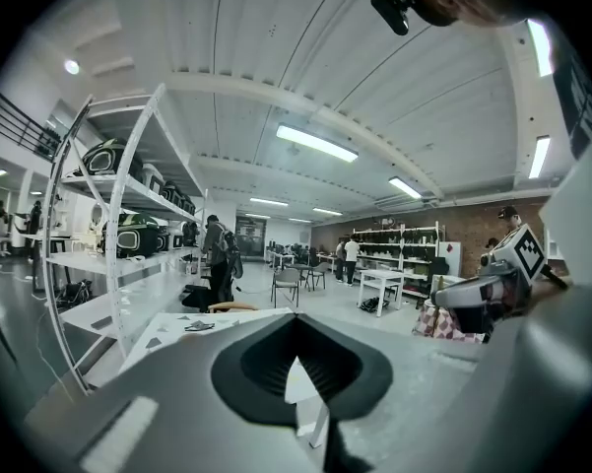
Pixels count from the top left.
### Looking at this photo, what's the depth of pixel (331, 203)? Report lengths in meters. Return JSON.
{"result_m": 5.05}

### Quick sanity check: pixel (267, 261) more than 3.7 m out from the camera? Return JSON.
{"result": true}

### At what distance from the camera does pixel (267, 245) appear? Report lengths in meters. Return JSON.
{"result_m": 4.94}

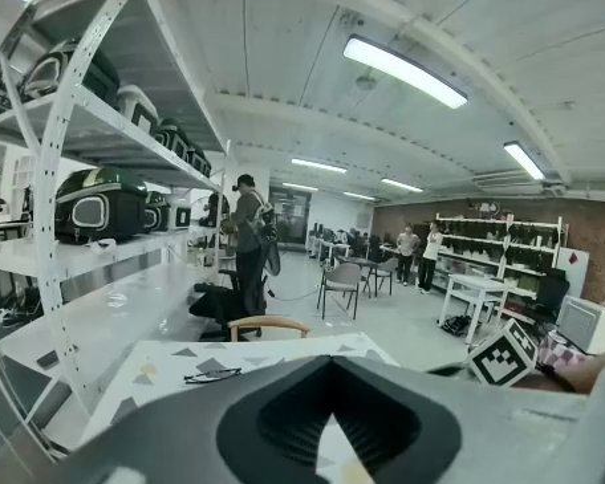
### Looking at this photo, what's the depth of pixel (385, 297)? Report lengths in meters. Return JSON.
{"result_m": 3.32}

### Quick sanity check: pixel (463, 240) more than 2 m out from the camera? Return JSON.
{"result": true}

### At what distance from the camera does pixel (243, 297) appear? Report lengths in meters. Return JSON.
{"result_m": 1.42}

